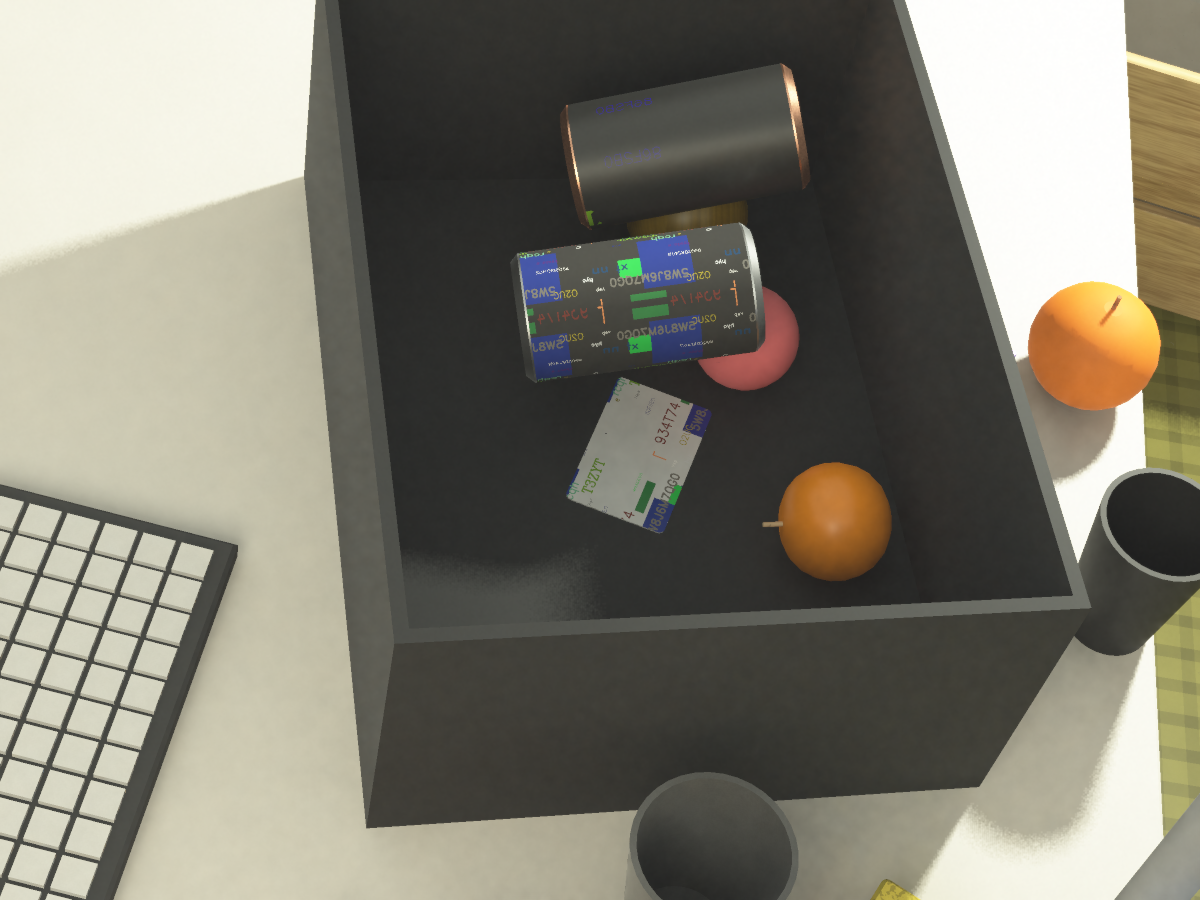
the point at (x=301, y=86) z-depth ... 1.314 m
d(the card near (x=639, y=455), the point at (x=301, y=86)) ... 0.310 m
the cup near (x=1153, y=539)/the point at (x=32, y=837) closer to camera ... the point at (x=32, y=837)
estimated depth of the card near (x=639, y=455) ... 1.194 m
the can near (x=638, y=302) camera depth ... 1.125 m
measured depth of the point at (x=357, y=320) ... 1.015 m
